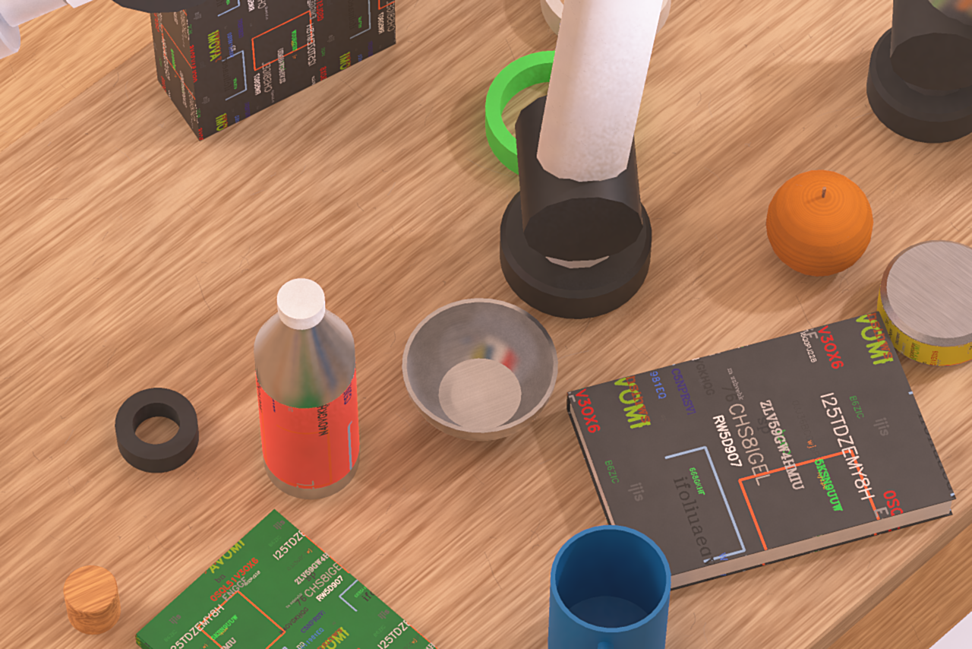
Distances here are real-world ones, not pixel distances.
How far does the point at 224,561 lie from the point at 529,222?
11.88 inches

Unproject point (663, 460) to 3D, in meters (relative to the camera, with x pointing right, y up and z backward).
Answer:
(0.118, -0.090, -2.678)

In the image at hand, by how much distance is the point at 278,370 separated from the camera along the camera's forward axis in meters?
2.561

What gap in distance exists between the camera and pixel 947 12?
2.737 metres

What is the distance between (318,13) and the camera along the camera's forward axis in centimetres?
279.1

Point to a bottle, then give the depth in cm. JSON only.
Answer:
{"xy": [307, 394], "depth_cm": 256.8}

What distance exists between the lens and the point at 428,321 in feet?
8.890

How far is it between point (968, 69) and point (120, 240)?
599 millimetres

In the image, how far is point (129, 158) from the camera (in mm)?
2828

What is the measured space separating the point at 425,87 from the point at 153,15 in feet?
0.679

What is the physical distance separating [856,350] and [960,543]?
714 millimetres

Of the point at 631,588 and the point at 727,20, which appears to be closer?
the point at 631,588

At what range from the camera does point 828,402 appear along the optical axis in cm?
270.1

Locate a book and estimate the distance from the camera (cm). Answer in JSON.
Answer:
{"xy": [763, 450], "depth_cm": 268.2}

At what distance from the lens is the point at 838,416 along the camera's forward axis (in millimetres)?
2696

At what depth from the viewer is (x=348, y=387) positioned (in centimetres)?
259.2

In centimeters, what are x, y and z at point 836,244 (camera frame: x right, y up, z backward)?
(23.8, 5.4, -273.0)
